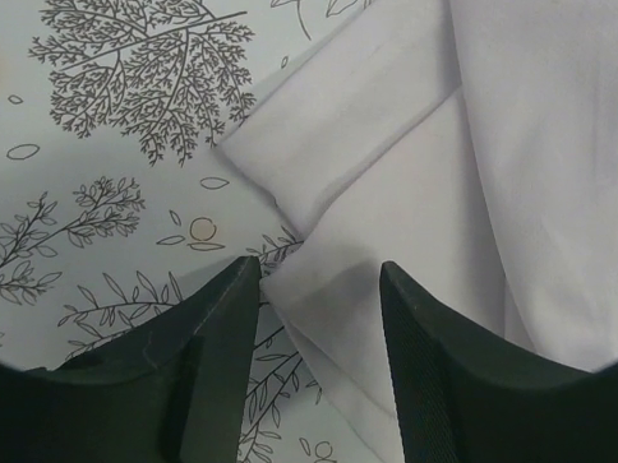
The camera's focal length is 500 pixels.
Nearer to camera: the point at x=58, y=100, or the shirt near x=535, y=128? point at x=58, y=100
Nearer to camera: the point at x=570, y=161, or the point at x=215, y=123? point at x=215, y=123
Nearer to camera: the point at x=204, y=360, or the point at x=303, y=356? point at x=204, y=360
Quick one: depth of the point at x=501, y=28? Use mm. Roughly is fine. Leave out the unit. 165
